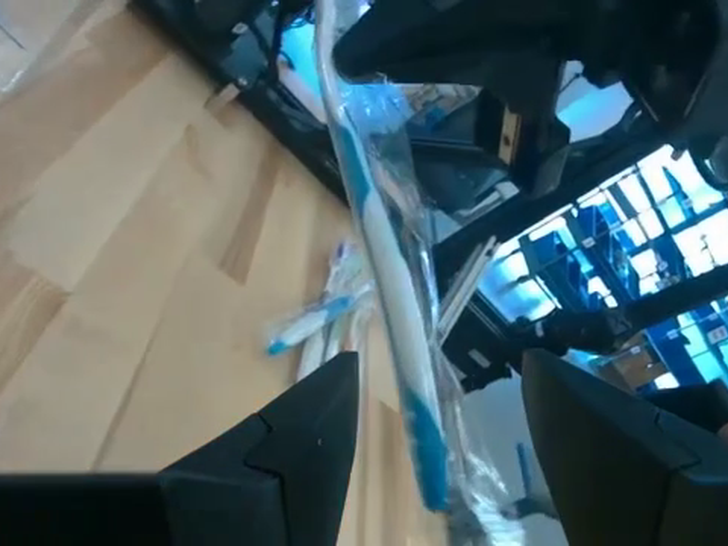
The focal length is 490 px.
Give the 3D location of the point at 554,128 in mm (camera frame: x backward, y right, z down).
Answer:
(-215, 86, -65)

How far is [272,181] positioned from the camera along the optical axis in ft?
1.513

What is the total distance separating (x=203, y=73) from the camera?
461 millimetres

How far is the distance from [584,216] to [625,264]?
1.874ft

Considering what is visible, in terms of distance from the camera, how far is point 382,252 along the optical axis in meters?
0.132

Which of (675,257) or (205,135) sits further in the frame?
(675,257)

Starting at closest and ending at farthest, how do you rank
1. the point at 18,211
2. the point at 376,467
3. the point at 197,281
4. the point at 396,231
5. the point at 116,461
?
the point at 396,231 → the point at 116,461 → the point at 18,211 → the point at 197,281 → the point at 376,467

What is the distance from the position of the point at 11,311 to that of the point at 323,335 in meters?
0.208

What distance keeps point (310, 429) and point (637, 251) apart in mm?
4849

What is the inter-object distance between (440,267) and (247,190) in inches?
11.08

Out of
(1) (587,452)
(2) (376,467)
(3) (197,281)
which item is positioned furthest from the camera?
(2) (376,467)

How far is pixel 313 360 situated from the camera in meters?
0.365

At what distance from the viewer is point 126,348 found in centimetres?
25.9

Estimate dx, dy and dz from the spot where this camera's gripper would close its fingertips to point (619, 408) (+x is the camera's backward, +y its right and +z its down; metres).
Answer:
(0.035, 0.021, 0.001)

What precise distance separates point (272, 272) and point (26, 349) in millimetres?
187

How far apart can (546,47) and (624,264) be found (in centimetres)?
468.7

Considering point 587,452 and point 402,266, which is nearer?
point 587,452

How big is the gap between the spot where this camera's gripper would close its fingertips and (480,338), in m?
0.609

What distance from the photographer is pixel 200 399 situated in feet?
0.911

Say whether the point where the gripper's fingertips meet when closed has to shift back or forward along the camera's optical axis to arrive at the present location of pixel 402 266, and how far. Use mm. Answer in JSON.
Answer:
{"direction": "forward", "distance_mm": 22}

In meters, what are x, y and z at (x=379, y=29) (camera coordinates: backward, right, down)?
(-0.166, 0.006, -0.082)

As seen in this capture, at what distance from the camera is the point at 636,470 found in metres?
0.063

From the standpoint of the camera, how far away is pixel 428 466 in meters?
0.111

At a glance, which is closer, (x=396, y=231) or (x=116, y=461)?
(x=396, y=231)

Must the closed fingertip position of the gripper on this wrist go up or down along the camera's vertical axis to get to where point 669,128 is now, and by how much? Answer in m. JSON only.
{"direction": "up", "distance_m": 0.070}

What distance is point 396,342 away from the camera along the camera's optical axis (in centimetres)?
12.0

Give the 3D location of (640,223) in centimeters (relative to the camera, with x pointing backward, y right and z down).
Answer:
(-421.3, 248.6, -44.4)
